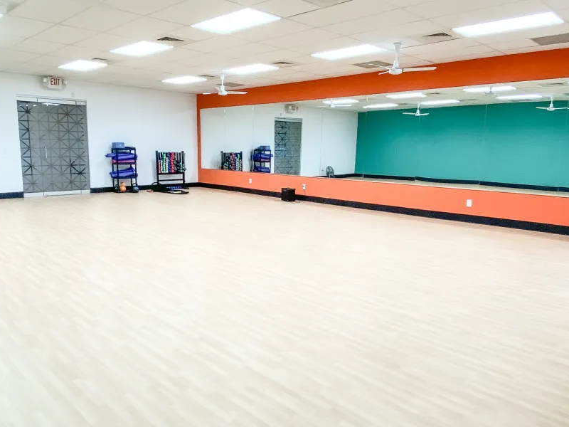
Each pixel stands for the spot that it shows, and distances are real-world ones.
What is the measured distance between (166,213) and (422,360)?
6.36 meters

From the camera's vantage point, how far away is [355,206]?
954 cm

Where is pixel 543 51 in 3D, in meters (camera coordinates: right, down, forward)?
(3.65, -2.28, 6.45)

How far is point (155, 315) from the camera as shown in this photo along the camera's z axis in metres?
3.34

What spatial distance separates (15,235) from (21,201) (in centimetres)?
399

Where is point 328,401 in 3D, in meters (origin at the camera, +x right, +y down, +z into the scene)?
(0.22, 0.94, 2.26)

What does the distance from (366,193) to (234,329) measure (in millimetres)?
6634

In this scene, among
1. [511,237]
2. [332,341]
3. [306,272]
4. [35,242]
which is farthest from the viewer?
[511,237]

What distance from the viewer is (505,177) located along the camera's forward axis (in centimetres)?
940

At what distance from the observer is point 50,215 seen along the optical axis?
7.77m

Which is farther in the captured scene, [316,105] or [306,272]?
[316,105]

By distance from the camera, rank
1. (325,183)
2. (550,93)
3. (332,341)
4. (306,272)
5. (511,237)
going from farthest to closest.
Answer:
(325,183), (550,93), (511,237), (306,272), (332,341)

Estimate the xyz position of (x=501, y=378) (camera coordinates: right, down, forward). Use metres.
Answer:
(1.20, 0.92, 2.55)

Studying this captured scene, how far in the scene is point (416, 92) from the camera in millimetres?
8434

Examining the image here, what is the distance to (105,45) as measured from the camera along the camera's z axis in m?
6.61

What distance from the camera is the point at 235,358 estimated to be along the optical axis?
2.69m

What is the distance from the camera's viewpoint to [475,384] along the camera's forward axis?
8.10ft

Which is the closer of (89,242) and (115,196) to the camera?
(89,242)

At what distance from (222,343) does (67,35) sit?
5.15m

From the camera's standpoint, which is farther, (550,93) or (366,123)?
(366,123)

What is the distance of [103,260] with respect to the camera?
4842 mm

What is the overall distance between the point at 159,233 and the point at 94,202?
3875 millimetres

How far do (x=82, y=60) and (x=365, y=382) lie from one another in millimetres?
7600
